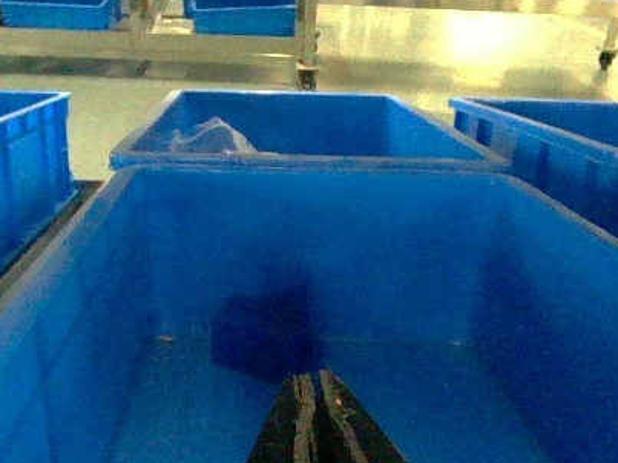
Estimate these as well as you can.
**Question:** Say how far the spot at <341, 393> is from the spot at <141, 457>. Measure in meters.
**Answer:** Approx. 0.353m

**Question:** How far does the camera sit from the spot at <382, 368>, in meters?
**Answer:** Approx. 0.523m

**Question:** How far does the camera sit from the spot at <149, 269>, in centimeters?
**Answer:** Approx. 51.5cm

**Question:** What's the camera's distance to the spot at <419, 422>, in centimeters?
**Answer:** Approx. 46.4cm

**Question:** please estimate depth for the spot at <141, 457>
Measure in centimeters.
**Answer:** Approx. 40.4cm

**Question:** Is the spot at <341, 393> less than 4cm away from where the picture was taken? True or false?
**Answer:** False

